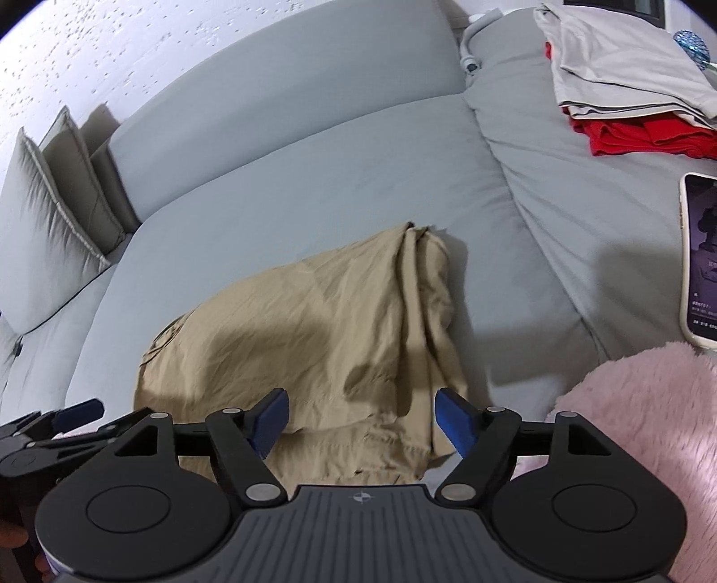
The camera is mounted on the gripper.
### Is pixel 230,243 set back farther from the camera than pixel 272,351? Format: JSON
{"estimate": true}

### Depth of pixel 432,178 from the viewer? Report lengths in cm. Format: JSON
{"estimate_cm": 33.9}

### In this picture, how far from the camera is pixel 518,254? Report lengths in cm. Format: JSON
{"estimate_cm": 25.5}

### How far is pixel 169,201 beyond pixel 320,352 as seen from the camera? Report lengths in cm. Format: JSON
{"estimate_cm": 47.7}

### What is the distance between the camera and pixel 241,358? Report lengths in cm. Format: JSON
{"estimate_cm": 22.3}

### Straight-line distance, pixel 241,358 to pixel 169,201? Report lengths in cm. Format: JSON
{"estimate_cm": 67.4}

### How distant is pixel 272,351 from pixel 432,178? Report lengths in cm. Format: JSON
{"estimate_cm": 25.4}

